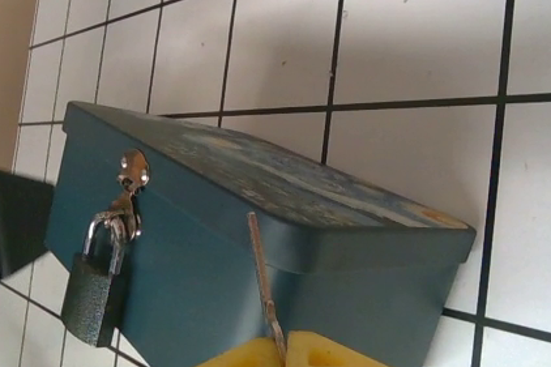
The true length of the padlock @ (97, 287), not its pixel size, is 2.1 in.
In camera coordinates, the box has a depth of 6.3 in.
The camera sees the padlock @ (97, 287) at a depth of 7.7 in.
